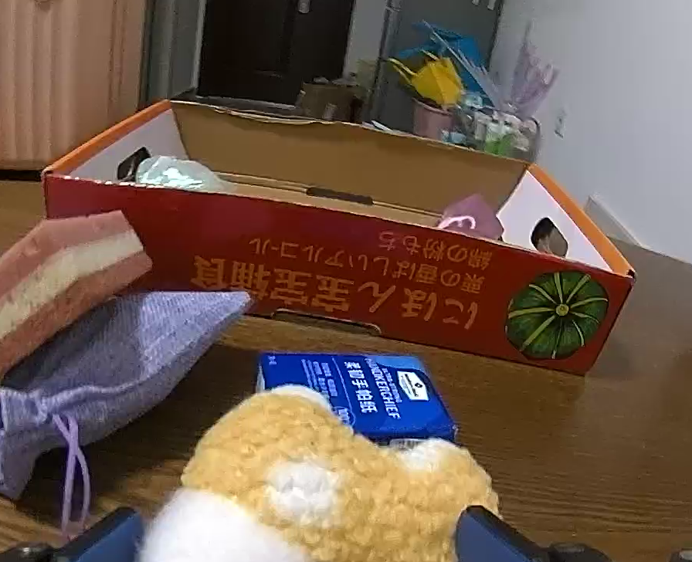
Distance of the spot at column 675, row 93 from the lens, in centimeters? 108 cm.
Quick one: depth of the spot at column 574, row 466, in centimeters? 25 cm.
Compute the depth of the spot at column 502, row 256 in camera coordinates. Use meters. 0.29 m.
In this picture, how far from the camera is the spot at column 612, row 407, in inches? 12 in.
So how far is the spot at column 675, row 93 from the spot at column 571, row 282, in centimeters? 109 cm.
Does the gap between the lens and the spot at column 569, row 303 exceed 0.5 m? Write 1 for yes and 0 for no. 0
